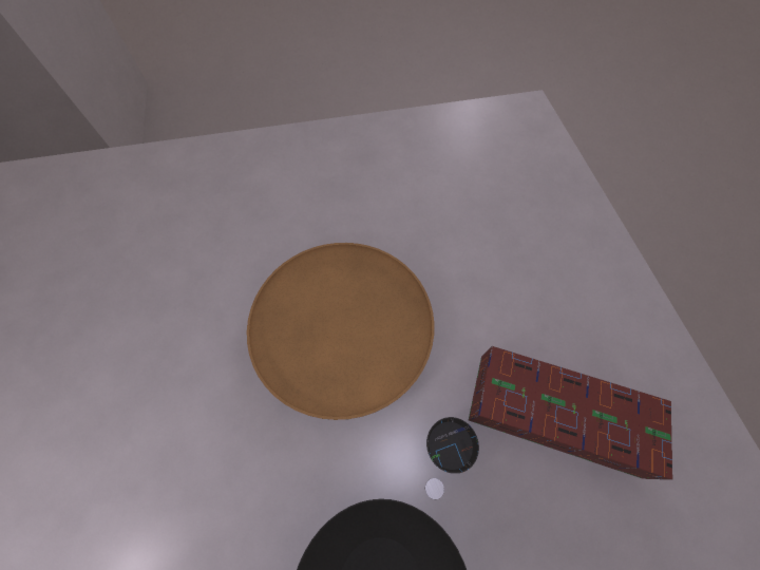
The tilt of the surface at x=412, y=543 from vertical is 56°.
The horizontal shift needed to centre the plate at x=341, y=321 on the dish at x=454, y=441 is 0.216 m.
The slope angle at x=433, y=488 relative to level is 0°.
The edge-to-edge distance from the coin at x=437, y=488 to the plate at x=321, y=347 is 0.100 m.
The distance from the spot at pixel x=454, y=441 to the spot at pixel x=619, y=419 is 0.197 m.
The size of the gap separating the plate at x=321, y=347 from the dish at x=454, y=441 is 0.052 m.
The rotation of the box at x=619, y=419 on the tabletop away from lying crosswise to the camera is 18°.
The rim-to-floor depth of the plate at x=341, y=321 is 0.016 m.
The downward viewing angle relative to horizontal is 64°.
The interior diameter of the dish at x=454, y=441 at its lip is 0.062 m.
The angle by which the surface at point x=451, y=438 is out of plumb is 90°.
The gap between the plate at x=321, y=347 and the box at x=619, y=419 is 0.071 m.
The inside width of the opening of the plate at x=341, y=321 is 0.257 m.
